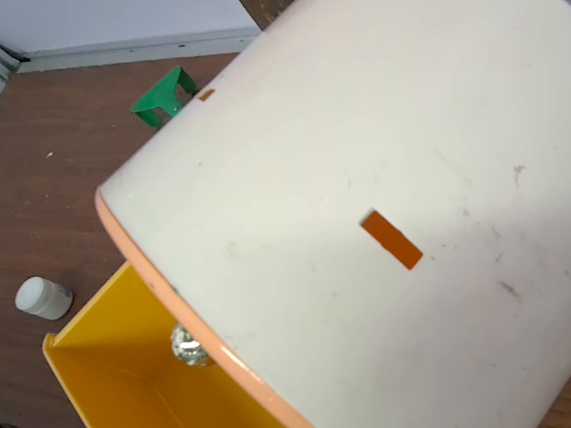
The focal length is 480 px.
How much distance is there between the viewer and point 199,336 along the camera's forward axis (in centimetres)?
16.9

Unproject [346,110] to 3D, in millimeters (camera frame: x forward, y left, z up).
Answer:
(176, -24, 34)

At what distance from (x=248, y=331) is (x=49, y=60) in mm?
823

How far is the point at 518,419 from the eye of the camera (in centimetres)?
17.2

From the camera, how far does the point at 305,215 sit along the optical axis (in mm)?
167

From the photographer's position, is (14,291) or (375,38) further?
(14,291)

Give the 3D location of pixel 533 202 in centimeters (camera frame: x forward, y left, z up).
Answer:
(15.3, -8.6, 0.4)

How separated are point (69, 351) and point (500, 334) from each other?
255mm

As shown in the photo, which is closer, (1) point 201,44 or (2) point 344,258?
(2) point 344,258

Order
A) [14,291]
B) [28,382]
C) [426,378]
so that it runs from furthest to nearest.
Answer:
[14,291] → [28,382] → [426,378]

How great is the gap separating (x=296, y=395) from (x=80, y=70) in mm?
783

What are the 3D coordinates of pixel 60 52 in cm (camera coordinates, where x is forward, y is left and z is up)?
(85.1, 31.2, 21.9)

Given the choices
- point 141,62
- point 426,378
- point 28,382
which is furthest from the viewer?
point 141,62

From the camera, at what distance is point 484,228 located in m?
0.153

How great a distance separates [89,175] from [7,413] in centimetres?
27.1

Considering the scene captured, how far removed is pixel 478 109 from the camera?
15.9cm

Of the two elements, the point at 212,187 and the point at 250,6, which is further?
the point at 250,6

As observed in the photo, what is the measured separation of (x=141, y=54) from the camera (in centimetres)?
76.8

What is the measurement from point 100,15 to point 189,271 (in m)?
0.658

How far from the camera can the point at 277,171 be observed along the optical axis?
178 mm

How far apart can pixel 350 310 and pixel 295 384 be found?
0.027m

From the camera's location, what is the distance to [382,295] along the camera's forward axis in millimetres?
154

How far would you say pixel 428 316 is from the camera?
15.2 centimetres
